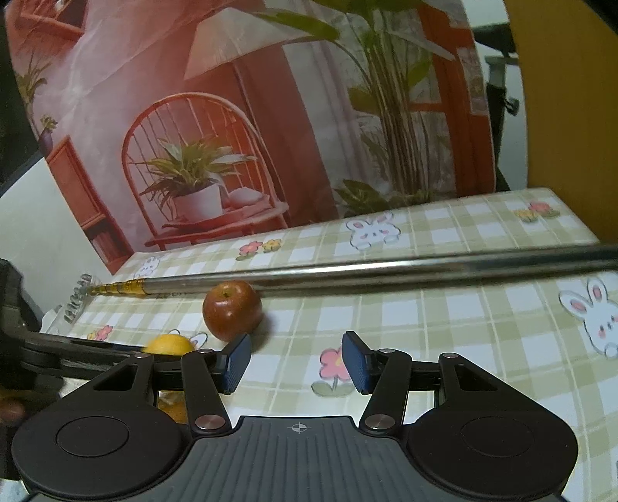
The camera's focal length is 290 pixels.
Seen from the camera, of pixel (347, 179) and pixel (505, 346) the further one is pixel (347, 179).
The direct distance between pixel (347, 179) and pixel (367, 109) works out to 6 inches.
The distance between the camera and pixel (411, 194) comes out to 23 inches.
Pixel (462, 204) has a depth from the camera of 15 inches.
Comparing how far pixel (456, 310) and pixel (367, 109) are from the camera, the nearer is pixel (456, 310).
The estimated depth of pixel (221, 85) from the camera is 20 inches.
Going straight from pixel (456, 310) to pixel (221, 85) covers 23 inches.
A string stretched from pixel (411, 194) to pixel (505, 346) would measure 18 inches.
